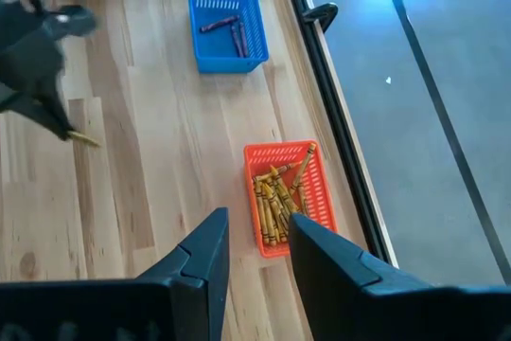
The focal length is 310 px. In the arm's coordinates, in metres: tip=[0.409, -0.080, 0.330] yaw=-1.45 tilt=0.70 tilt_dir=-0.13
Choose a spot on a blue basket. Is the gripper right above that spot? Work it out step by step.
Blue basket: pixel (218, 60)
Where the gripper would land: (194, 259)
Offset right in the image ≈ 0.019 m
Offset up in the image ≈ 0.286 m
Image right, in the arm's axes = (cos(yaw), sin(yaw)) = (cos(-1.45), sin(-1.45)) = (0.121, -0.993)
Image up, in the arm's axes = (-sin(yaw), cos(yaw)) = (0.993, 0.121)
Move = offset right × image right + offset up × image up = 0.019 × (0.121, -0.993) + 0.286 × (0.993, 0.121) = (0.286, 0.016) m
Goal = tip + move = (0.409, -0.080) + (0.286, 0.016) = (0.695, -0.064) m
Distance to move = √(0.286² + 0.016²) = 0.286 m
Lined up (within 0.02 m)? 0.286 ≥ 0.02, so no
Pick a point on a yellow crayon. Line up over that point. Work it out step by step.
Yellow crayon: pixel (312, 146)
Where the gripper would land: (194, 259)
Offset right in the image ≈ 0.158 m
Offset up in the image ≈ 0.156 m
Image right, in the arm's axes = (cos(yaw), sin(yaw)) = (cos(-1.45), sin(-1.45)) = (0.121, -0.993)
Image up, in the arm's axes = (-sin(yaw), cos(yaw)) = (0.993, 0.121)
Move = offset right × image right + offset up × image up = 0.158 × (0.121, -0.993) + 0.156 × (0.993, 0.121) = (0.174, -0.138) m
Goal = tip + move = (0.409, -0.080) + (0.174, -0.138) = (0.583, -0.218) m
Distance to move = √(0.174² + (-0.138)²) = 0.222 m
Already lined up (within 0.02 m)? 0.222 ≥ 0.02, so no
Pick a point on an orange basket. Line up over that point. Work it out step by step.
Orange basket: pixel (279, 154)
Where the gripper would land: (194, 259)
Offset right in the image ≈ 0.116 m
Offset up in the image ≈ 0.148 m
Image right, in the arm's axes = (cos(yaw), sin(yaw)) = (cos(-1.45), sin(-1.45)) = (0.121, -0.993)
Image up, in the arm's axes = (-sin(yaw), cos(yaw)) = (0.993, 0.121)
Move = offset right × image right + offset up × image up = 0.116 × (0.121, -0.993) + 0.148 × (0.993, 0.121) = (0.161, -0.097) m
Goal = tip + move = (0.409, -0.080) + (0.161, -0.097) = (0.570, -0.177) m
Distance to move = √(0.161² + (-0.097)²) = 0.188 m
Already lined up (within 0.02 m)? 0.188 ≥ 0.02, so no
